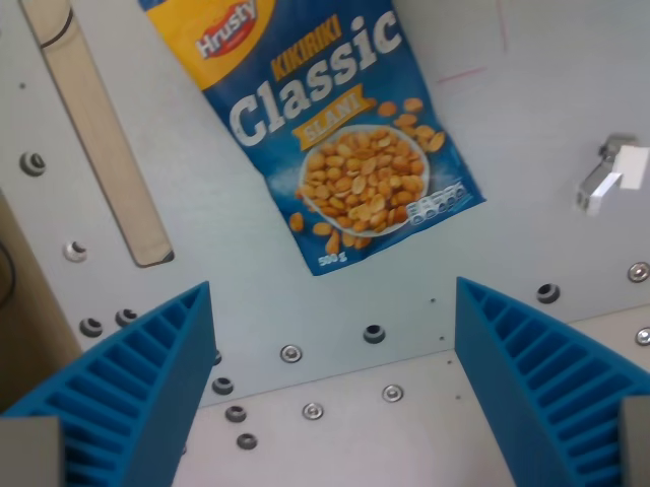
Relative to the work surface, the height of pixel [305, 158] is 3 cm.
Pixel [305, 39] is 4 cm above the work surface.
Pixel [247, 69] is 3 cm above the work surface.
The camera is 43 cm above the work surface.
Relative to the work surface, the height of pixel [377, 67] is 4 cm.
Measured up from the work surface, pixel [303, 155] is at 3 cm.
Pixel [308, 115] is 3 cm above the work surface.
